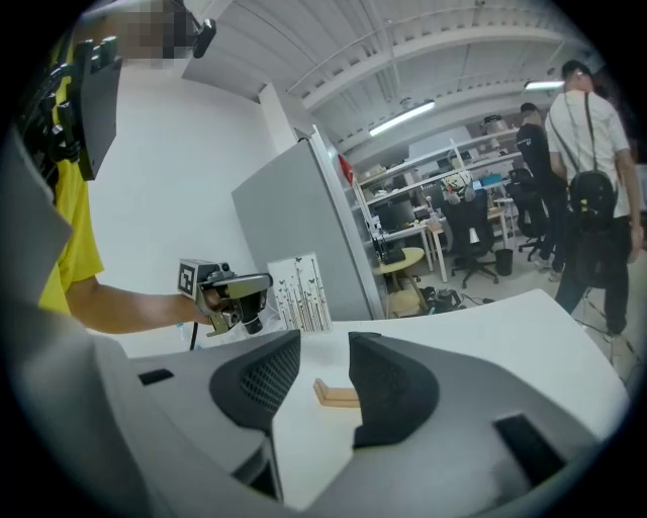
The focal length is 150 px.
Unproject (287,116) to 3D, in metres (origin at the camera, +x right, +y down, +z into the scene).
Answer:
(-0.341, -1.321, 1.124)

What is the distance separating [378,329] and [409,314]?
95.3cm

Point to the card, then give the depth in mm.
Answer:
(300, 293), 243 mm

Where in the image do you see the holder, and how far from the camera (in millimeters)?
[338, 395], 260 millimeters

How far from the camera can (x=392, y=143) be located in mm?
2646

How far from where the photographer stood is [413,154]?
2.899 meters

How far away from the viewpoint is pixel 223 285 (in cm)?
23.8

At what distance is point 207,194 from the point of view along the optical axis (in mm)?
702

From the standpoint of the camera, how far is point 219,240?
725mm

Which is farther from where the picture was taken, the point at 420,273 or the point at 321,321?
the point at 420,273

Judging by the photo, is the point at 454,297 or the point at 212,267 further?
the point at 454,297

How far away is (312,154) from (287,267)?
498mm

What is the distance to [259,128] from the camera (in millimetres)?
1120

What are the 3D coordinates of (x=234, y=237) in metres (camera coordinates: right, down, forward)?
(-0.513, -0.112, 0.799)

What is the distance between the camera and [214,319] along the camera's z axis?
237mm

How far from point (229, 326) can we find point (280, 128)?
163.5cm

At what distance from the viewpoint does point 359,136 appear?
263.9 cm

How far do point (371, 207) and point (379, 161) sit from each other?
1.382 m

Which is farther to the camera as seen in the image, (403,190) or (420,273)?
(403,190)
